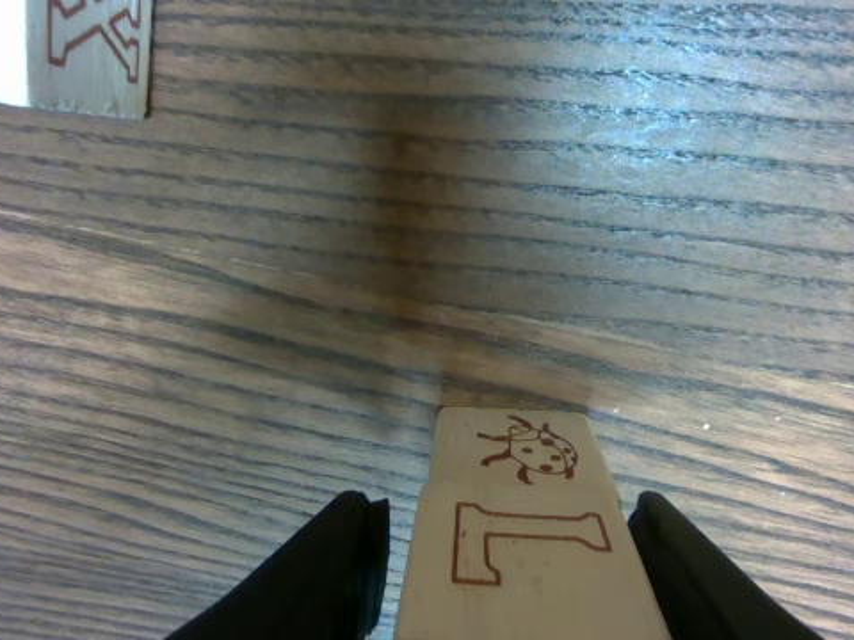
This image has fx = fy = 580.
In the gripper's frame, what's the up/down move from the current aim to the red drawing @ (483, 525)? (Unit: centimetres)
up 1.6 cm
